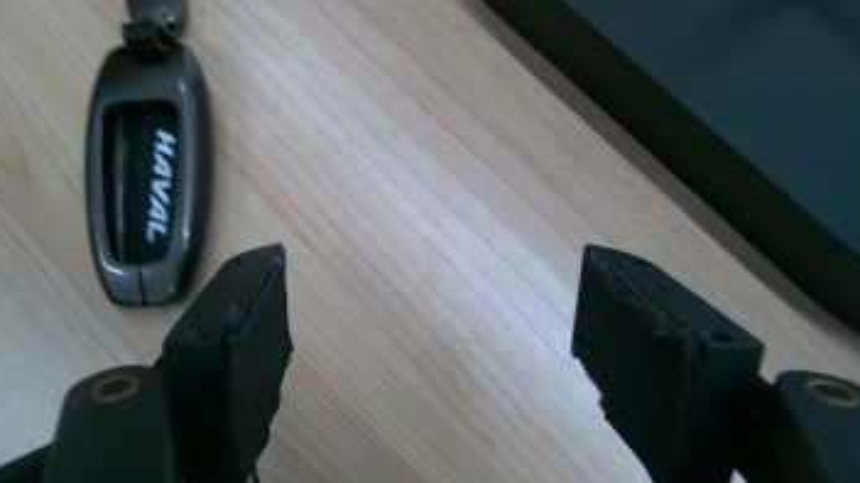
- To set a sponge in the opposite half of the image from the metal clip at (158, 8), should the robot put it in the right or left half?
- Right
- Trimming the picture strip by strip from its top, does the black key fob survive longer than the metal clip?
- Yes
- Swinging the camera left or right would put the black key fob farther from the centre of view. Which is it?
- Right
